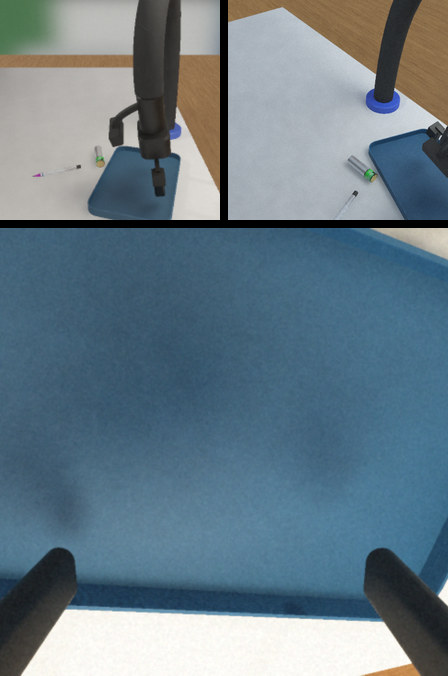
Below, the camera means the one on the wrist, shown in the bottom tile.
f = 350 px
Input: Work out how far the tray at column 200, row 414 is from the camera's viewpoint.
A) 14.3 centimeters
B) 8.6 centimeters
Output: A
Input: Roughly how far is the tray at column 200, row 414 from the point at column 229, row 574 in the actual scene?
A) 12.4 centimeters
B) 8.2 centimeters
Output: B
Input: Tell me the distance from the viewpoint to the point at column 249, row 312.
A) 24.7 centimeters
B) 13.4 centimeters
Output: B
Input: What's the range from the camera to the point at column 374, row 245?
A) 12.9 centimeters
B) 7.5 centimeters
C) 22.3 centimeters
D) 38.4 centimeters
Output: A
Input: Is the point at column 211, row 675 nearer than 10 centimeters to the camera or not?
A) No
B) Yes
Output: A
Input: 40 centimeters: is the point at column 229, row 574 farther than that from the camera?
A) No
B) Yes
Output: A
